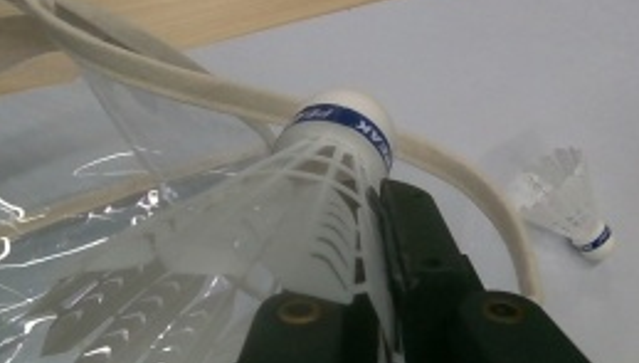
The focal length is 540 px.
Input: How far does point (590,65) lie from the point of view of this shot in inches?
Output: 18.4 inches.
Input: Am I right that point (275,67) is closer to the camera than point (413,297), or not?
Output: No.
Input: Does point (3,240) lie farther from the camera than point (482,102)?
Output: No.
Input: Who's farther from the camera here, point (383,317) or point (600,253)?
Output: Point (600,253).
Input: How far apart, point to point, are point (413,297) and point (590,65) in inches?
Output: 18.3 inches.
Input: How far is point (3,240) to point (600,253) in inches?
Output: 15.0 inches.
